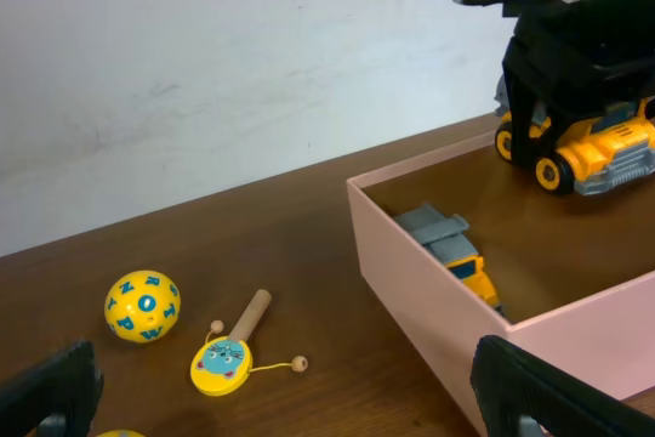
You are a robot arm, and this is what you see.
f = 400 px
Q1. Seen through the front of a slide of this image, which side holds the one-eyed yellow ball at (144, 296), right or left?
A1. left

Q2. After a vertical flip (top swapped with bottom), which half of the image would the one-eyed yellow ball be in, left or right?
A2. left

